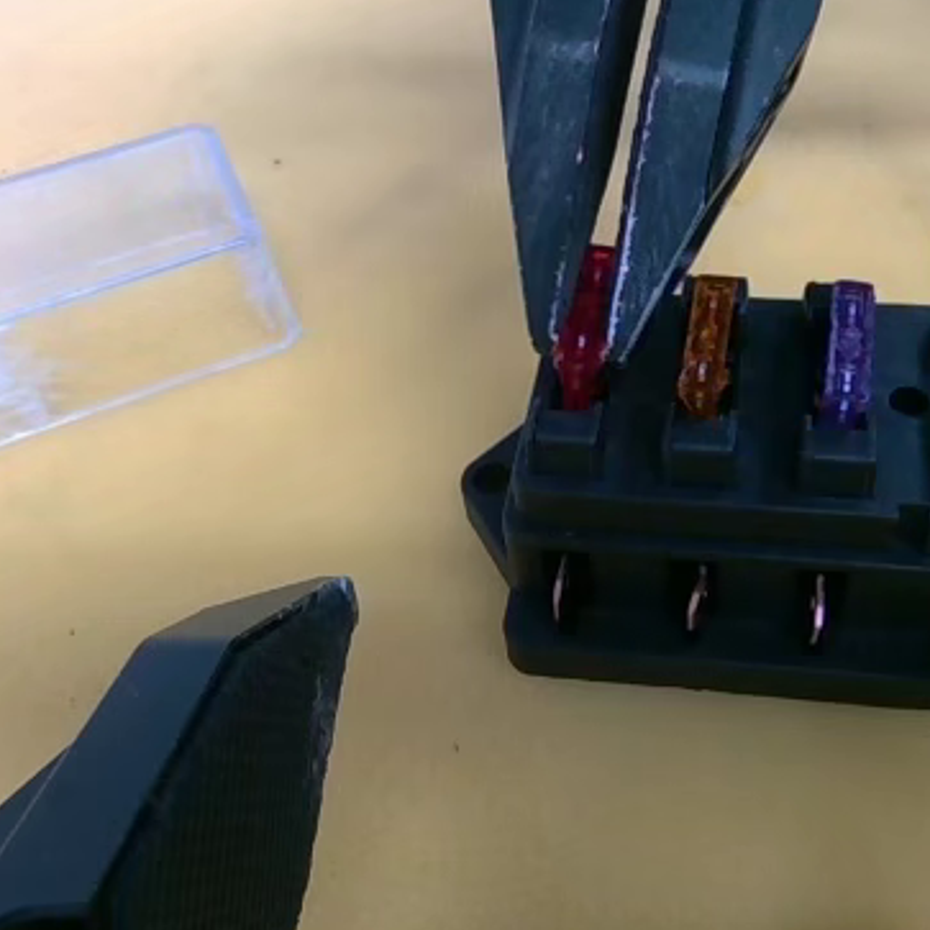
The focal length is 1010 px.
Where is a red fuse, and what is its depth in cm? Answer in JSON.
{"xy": [580, 347], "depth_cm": 12.1}
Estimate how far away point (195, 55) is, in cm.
22.3
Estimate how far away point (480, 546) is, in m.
0.147
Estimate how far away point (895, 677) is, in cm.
12.7
